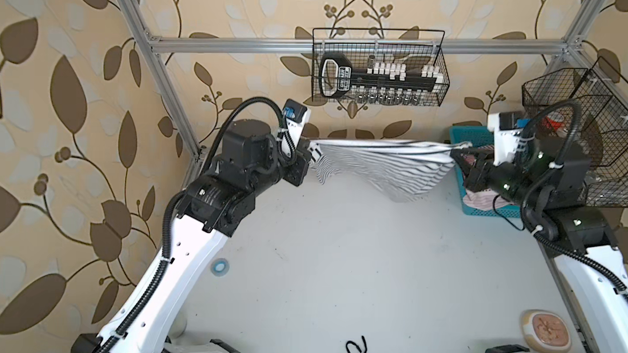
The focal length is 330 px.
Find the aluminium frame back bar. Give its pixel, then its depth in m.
(149, 46), 0.928 m
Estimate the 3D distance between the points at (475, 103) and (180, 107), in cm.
100.4
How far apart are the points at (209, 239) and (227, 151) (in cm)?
12.3
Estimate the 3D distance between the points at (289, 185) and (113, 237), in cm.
55.0
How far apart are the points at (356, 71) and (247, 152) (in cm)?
50.3
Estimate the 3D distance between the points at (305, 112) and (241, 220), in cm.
20.8
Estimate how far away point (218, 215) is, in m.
0.43
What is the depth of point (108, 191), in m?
0.81
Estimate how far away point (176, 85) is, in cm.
106.4
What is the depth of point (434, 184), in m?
0.80
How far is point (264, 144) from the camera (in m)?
0.47
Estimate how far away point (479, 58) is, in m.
0.98
